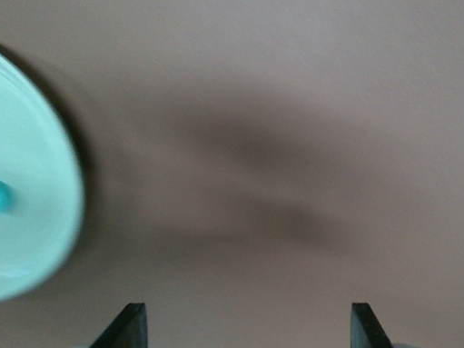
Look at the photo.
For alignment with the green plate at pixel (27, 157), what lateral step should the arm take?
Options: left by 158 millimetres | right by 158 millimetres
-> left by 158 millimetres
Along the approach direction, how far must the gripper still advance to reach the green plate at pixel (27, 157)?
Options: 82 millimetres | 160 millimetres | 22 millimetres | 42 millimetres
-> 82 millimetres
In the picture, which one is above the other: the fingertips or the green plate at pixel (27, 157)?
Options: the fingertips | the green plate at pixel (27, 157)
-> the green plate at pixel (27, 157)
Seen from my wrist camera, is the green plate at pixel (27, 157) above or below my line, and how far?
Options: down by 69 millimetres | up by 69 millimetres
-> up by 69 millimetres
